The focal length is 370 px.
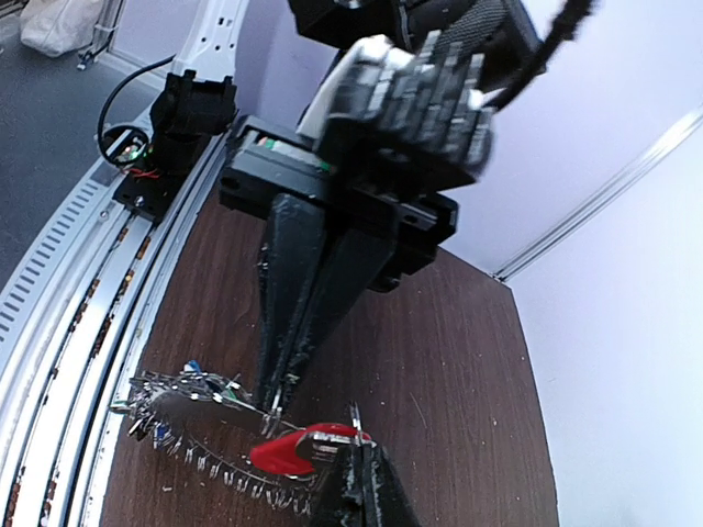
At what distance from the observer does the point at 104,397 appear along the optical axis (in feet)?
0.86

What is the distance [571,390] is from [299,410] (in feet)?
1.81

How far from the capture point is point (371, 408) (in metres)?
0.43

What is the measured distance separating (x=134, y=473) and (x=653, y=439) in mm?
724

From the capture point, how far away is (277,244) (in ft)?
0.42

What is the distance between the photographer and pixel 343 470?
0.08 meters

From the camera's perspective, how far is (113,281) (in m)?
0.33

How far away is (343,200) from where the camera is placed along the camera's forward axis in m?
0.14

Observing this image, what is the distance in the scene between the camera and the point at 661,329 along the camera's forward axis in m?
0.51

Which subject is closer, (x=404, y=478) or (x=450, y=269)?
(x=404, y=478)

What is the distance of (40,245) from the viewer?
285 millimetres

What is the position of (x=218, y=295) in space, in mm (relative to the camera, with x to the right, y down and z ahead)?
(-155, 39, 397)

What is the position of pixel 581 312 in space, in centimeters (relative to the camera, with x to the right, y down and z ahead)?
(47.0, 10.8, 67.8)

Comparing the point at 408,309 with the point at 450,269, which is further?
the point at 450,269

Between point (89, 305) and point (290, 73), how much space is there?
0.45 metres

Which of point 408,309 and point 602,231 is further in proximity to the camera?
point 602,231

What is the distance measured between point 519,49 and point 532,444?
25.98 inches

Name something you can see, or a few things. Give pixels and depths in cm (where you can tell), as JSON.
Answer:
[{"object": "keyring", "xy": [181, 417]}, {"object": "red-tagged key", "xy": [288, 450], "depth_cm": 10.6}]
